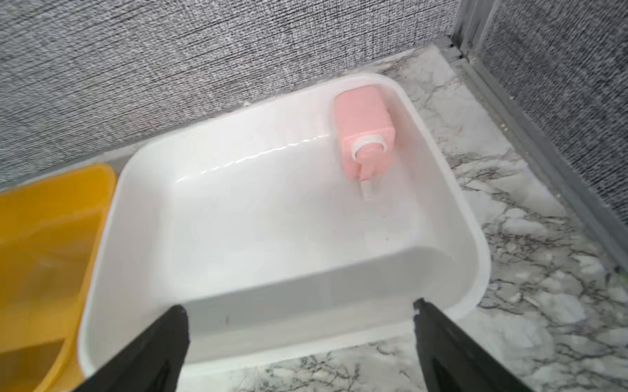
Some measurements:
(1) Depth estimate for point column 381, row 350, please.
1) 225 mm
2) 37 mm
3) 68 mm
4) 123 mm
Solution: 1
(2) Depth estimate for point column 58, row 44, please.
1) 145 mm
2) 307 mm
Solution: 2
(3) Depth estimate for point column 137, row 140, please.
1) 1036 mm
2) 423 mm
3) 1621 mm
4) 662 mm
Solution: 2
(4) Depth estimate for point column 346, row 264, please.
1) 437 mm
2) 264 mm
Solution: 2
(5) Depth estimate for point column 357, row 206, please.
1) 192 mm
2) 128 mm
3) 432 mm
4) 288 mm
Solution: 4
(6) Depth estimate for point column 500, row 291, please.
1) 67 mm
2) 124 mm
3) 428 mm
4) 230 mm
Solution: 4
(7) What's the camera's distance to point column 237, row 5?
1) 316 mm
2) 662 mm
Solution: 1
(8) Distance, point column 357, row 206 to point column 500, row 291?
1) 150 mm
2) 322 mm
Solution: 1
